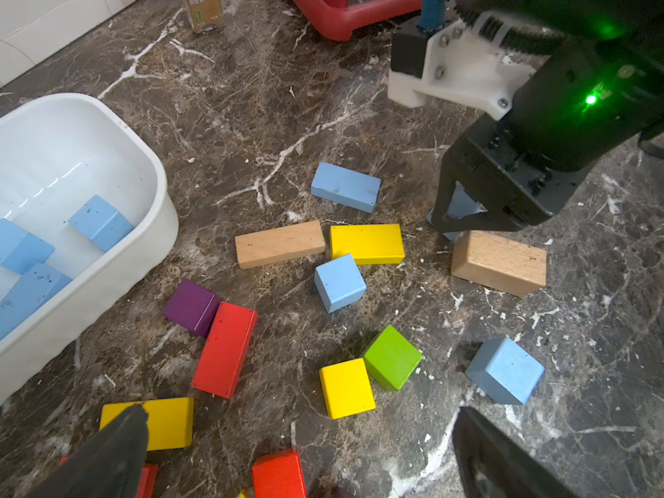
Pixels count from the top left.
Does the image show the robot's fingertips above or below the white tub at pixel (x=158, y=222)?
Below.
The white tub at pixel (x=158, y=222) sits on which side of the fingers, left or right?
Left.
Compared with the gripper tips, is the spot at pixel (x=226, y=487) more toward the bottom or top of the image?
Bottom.
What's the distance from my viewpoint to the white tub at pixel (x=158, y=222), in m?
0.22 meters.
